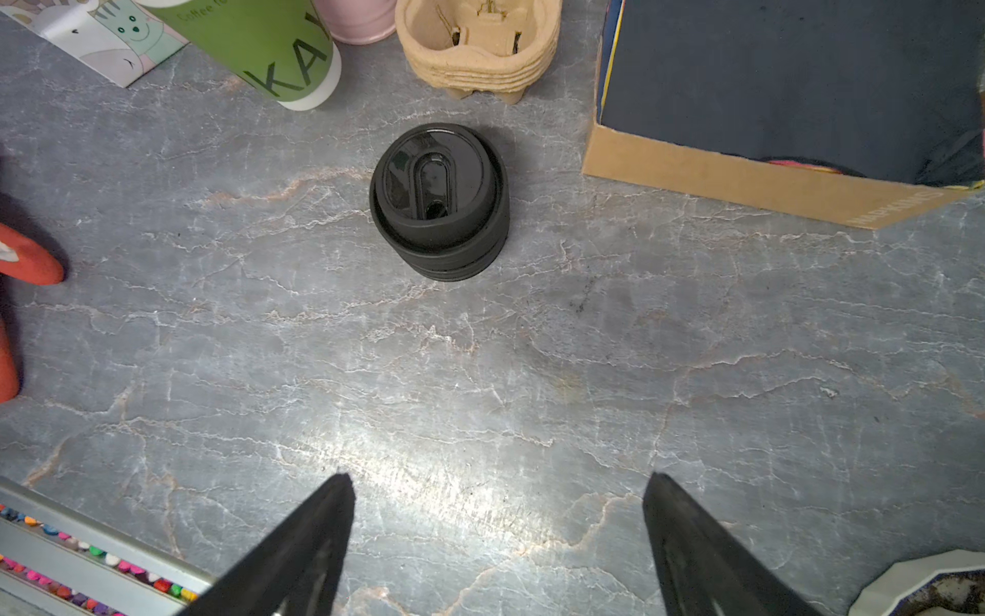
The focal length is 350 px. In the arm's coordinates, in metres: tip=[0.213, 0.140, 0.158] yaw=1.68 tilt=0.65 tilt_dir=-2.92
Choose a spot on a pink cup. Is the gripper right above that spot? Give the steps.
Pink cup: pixel (360, 22)
Going straight down, the gripper lands at: (514, 420)
Gap right in the image ~ -0.123 m
Gap up in the image ~ 0.284 m
Image right, in the arm's axes = (cos(yaw), sin(yaw)) = (cos(1.68), sin(1.68)) = (-0.109, 0.994)
Image up, in the arm's axes = (-sin(yaw), cos(yaw)) = (-0.994, -0.109)
Move = gap right * image right + gap up * image up = -0.123 * (-0.109, 0.994) + 0.284 * (-0.994, -0.109) = (-0.269, -0.153) m
New position = tip + move = (0.213, 0.140) + (-0.269, -0.153) = (-0.056, -0.013) m
Distance to move = sqrt((-0.269)**2 + (-0.153)**2) = 0.309 m
Lined up (within 0.02 m)? 0.309 >= 0.02, so no
